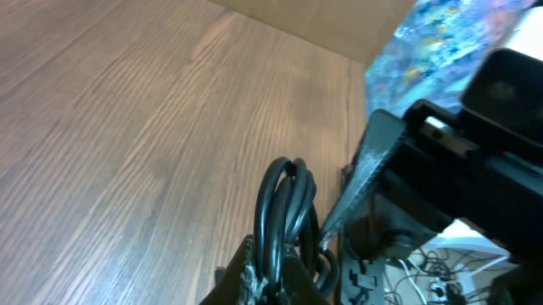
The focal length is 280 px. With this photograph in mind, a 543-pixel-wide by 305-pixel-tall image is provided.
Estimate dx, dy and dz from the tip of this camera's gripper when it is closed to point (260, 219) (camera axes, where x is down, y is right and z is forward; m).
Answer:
(-0.014, -0.003, -0.013)

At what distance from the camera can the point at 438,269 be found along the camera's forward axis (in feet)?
4.765

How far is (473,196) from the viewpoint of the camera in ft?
0.492

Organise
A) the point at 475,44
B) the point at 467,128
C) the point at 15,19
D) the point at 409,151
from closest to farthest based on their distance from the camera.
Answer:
the point at 467,128, the point at 409,151, the point at 15,19, the point at 475,44

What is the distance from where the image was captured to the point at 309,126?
0.592 meters

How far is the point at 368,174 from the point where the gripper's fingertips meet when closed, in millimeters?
73

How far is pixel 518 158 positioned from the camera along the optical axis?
13.5 centimetres

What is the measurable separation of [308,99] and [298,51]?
18.0cm

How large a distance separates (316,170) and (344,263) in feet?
0.597

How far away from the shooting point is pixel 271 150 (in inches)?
20.65

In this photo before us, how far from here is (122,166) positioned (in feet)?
1.382

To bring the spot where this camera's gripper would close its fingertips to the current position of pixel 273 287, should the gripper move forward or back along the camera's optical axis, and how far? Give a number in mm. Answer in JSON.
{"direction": "back", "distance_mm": 21}

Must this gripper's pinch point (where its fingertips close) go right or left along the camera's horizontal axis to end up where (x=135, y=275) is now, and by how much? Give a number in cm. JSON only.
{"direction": "left", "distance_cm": 17.3}

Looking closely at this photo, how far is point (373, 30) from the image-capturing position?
722 millimetres

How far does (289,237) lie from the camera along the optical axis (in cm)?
8.5

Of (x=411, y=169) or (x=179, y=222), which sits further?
(x=179, y=222)

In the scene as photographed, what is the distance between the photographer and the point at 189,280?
0.362 meters

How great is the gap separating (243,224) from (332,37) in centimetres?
58.2

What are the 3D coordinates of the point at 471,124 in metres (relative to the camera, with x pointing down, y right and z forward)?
(-0.015, 0.105, 0.144)

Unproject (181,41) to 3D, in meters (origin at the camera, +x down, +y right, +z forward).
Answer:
(-0.252, -0.205, 0.623)

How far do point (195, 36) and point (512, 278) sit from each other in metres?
0.684

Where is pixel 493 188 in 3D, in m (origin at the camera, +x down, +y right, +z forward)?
(0.018, 0.114, 0.141)

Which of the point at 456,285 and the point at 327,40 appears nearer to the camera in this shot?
the point at 327,40

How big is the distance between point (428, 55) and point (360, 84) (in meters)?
0.215

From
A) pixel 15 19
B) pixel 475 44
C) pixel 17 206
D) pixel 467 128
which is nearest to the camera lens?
pixel 467 128

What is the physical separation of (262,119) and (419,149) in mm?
410

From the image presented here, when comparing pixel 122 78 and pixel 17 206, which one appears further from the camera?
pixel 122 78
